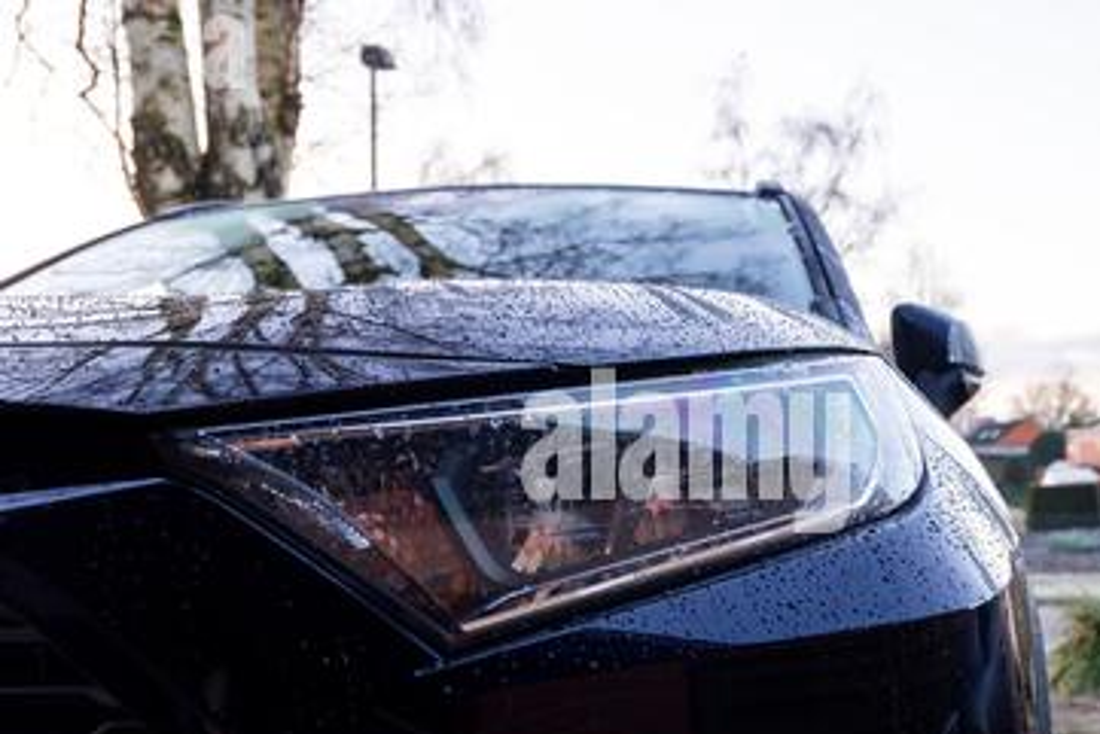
I want to know how far the car roof at (x=476, y=187) is from the camera.
Answer:
12.9 ft.
